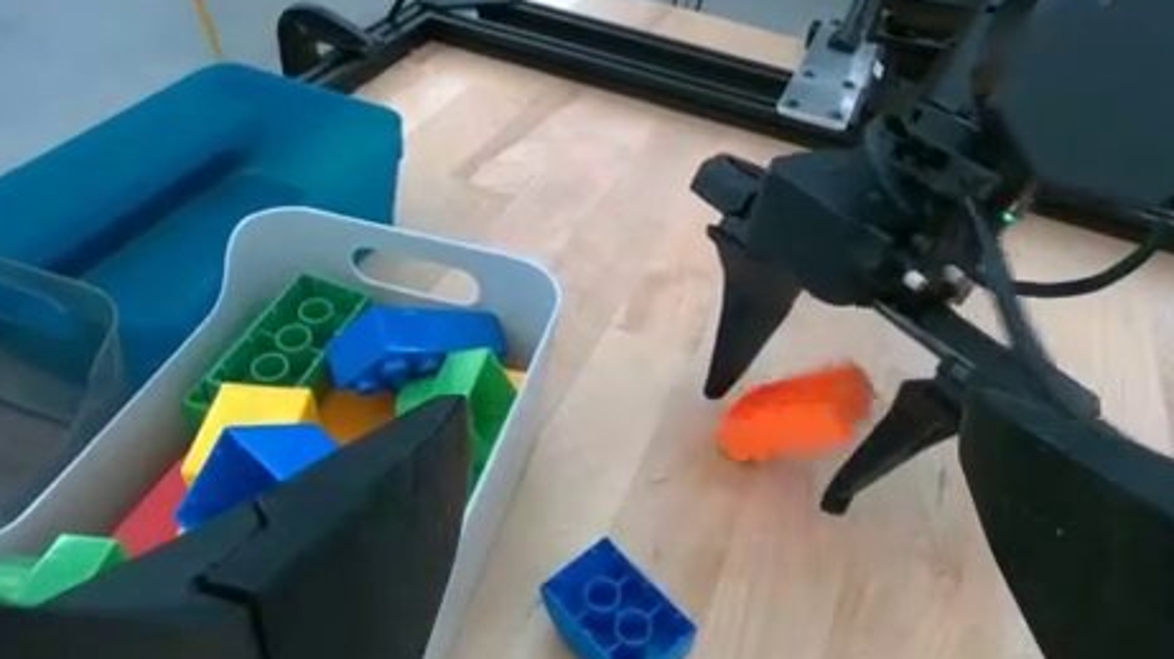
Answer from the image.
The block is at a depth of 34 cm.
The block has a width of 3 cm.
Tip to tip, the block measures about 7 cm.
